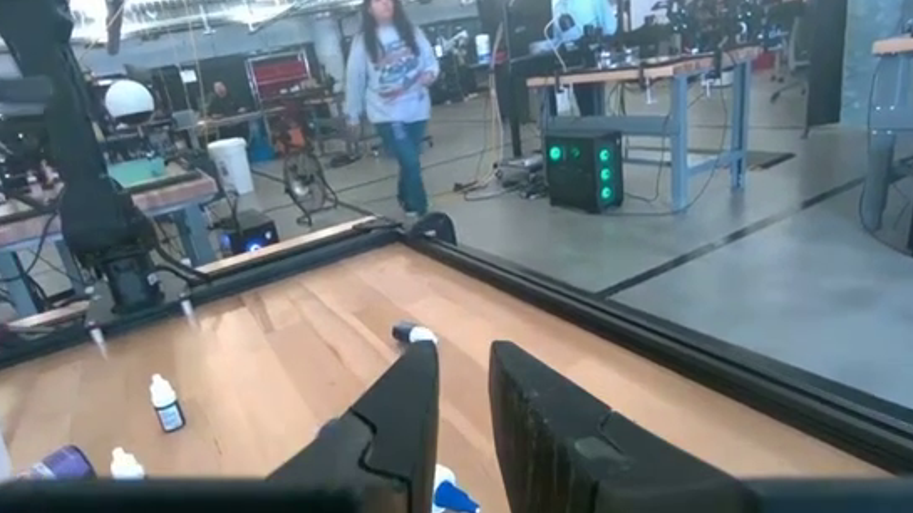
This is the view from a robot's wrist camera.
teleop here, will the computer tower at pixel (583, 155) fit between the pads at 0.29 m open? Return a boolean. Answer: False
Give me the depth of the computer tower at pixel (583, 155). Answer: About 3.35 m from the camera.
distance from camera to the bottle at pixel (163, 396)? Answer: 0.45 m from the camera.
